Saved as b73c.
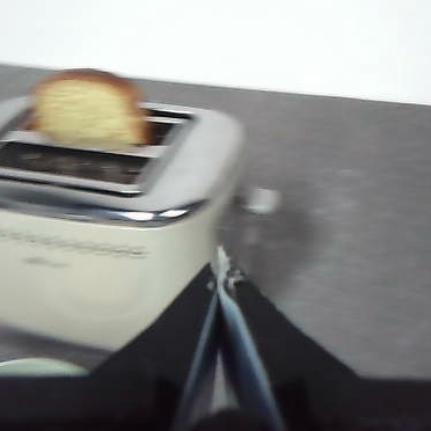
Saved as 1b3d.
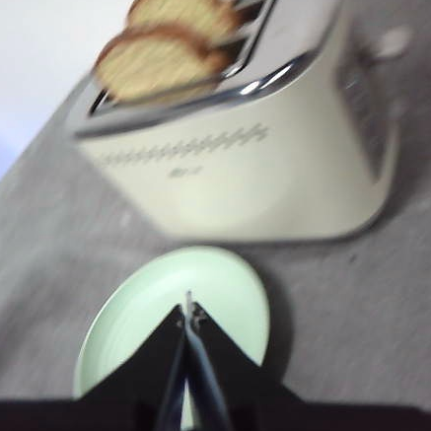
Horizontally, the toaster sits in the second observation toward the right.
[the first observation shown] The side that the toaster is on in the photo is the left.
